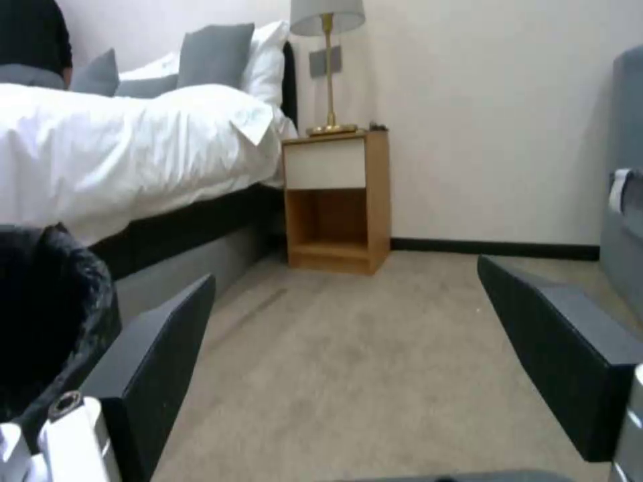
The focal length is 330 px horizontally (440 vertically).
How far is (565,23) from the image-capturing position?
1210 millimetres

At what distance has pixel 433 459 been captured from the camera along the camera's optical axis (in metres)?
0.571

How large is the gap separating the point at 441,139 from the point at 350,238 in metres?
0.528

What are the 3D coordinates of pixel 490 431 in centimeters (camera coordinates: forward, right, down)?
(61.5, 31.7, 27.3)

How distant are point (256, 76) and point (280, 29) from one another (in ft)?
0.756

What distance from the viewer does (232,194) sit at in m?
1.301

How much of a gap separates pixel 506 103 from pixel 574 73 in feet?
0.746

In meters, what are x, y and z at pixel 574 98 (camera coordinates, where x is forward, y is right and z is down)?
(1.235, 0.954, -0.395)

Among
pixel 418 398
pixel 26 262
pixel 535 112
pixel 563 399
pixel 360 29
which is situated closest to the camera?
pixel 563 399

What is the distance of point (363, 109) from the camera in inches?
62.90

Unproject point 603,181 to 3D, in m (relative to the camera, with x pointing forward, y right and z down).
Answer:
(1.238, 1.065, -0.160)

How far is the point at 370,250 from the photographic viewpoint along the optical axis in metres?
1.359

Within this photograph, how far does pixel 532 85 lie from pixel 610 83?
24.1cm

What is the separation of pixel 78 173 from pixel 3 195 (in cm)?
13.3

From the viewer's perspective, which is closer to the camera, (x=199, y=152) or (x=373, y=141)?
(x=199, y=152)

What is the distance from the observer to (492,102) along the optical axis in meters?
1.353

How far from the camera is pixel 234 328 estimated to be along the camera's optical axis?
3.449ft

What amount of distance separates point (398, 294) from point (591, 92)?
91.2 centimetres

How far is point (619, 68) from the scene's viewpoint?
3.598ft

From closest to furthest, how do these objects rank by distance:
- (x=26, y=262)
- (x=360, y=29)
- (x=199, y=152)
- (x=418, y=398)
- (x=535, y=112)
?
(x=26, y=262) < (x=418, y=398) < (x=199, y=152) < (x=535, y=112) < (x=360, y=29)

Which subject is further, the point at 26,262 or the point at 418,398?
the point at 418,398

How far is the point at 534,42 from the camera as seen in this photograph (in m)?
1.261

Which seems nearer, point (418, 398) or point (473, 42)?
point (418, 398)
